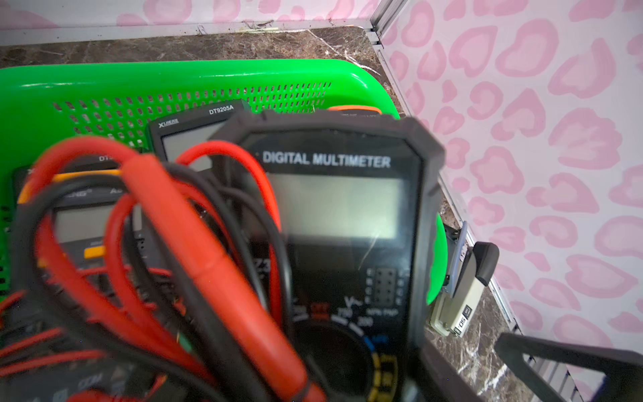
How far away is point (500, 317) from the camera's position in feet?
1.335

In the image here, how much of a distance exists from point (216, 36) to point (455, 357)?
22.56 inches

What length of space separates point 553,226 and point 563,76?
233 millimetres

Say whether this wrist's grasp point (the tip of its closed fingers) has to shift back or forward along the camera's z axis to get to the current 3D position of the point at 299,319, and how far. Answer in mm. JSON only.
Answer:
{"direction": "back", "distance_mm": 24}

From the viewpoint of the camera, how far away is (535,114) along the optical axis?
1.209 ft

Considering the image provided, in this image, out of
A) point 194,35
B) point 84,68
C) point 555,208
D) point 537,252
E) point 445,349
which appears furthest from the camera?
point 537,252

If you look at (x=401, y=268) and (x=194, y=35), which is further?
(x=194, y=35)

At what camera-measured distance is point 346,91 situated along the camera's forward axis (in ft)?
0.880

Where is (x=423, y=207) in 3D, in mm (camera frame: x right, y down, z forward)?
(32, 2, 67)

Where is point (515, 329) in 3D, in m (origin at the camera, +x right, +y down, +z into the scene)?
(0.394, 0.237, 0.439)

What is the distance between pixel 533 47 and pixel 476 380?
491 millimetres

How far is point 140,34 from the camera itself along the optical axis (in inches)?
11.36

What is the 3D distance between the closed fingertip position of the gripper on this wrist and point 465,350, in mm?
397

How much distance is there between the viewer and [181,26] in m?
0.306

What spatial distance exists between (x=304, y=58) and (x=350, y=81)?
154 millimetres

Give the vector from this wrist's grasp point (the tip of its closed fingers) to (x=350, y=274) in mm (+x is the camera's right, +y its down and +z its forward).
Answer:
(11, -29, -25)

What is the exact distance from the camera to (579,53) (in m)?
0.313

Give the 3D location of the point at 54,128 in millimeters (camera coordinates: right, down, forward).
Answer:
(-193, -50, 167)

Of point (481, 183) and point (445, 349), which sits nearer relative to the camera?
point (445, 349)

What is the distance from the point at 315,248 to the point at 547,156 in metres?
0.502

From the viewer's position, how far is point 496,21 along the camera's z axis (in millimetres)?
367

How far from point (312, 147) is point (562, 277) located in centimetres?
59.0

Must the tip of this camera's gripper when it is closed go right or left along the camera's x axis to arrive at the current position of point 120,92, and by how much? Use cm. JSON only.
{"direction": "left", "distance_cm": 14.5}

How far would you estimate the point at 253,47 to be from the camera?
13.23 inches

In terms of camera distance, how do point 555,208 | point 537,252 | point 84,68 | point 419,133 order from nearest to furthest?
point 419,133
point 84,68
point 555,208
point 537,252

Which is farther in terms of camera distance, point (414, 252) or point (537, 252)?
point (537, 252)

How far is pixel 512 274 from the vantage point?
474 millimetres
